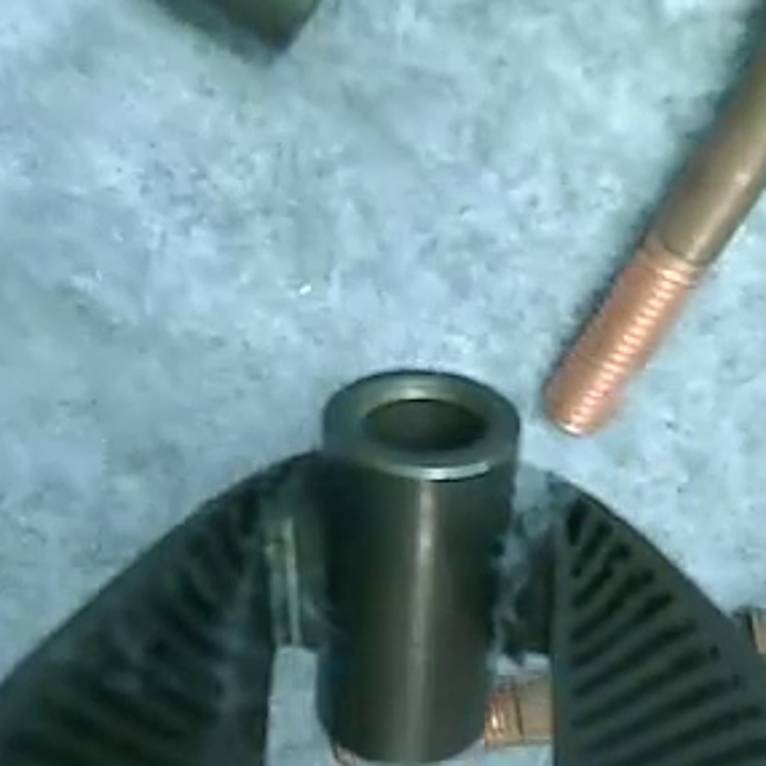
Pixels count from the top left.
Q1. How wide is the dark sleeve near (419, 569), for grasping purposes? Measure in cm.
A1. 1.8

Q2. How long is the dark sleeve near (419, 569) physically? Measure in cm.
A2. 3.8

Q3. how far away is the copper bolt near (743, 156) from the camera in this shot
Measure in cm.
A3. 14.6

